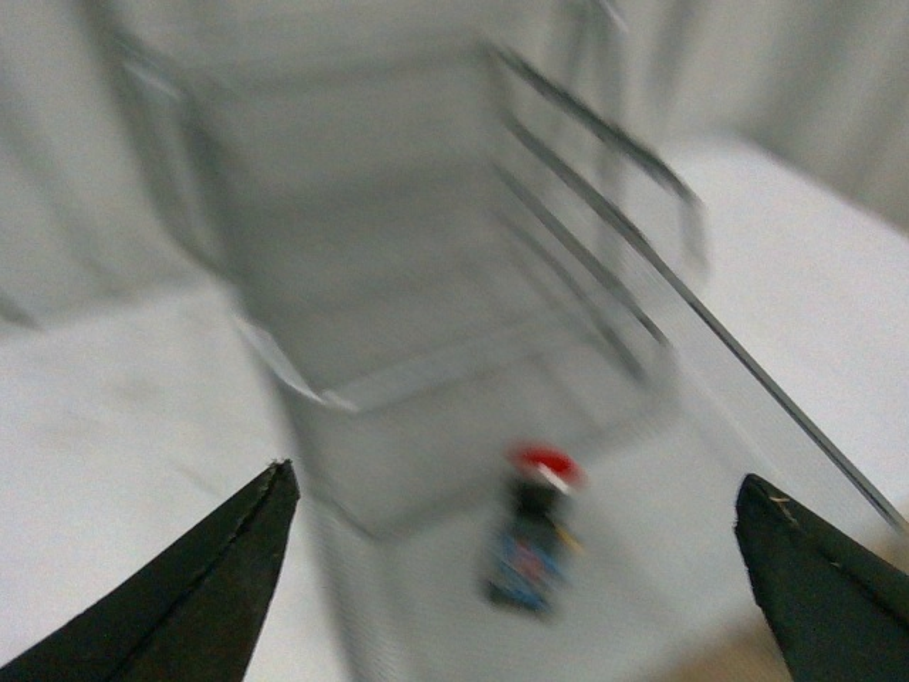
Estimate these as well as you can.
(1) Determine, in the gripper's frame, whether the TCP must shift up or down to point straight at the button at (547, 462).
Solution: down
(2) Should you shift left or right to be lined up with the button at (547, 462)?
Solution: right
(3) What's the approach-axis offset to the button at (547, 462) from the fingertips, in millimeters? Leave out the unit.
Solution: 156
